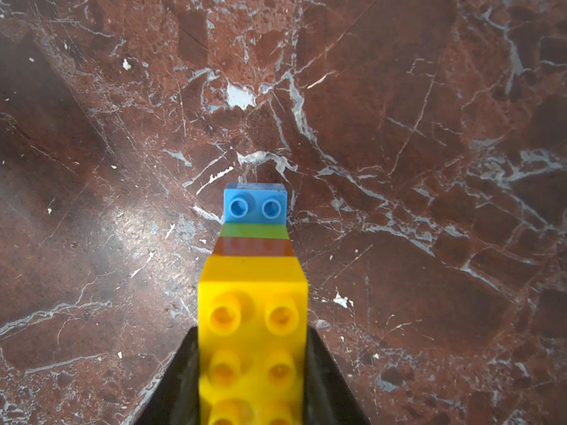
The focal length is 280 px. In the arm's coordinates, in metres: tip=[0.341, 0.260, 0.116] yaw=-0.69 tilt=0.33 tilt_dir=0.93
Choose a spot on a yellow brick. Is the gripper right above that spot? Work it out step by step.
Yellow brick: at (250, 286)
Going straight down, the gripper lands at: (251, 339)
Gap right in the image ~ 0.001 m
Gap up in the image ~ 0.024 m
Image right, in the arm's axes = (cos(yaw), sin(yaw)) = (cos(-0.69), sin(-0.69)) = (0.771, -0.637)
Image up, in the arm's axes = (-sin(yaw), cos(yaw)) = (0.637, 0.771)
Move = gap right * image right + gap up * image up = 0.001 * (0.771, -0.637) + 0.024 * (0.637, 0.771) = (0.016, 0.018) m
Target = tip + move = (0.341, 0.260) + (0.016, 0.018) = (0.357, 0.278) m
Distance to move = sqrt(0.016**2 + 0.018**2) = 0.024 m
Lined up (within 0.02 m)? 0.024 >= 0.02, so no
